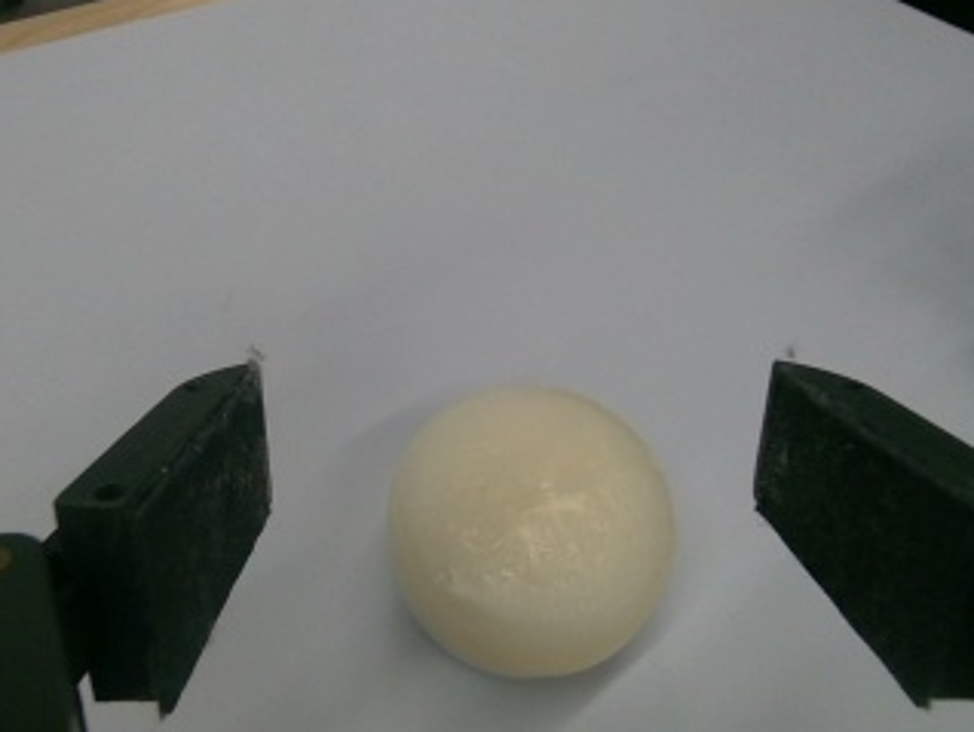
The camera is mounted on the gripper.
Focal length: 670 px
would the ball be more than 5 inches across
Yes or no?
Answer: No
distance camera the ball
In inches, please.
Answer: 6 inches
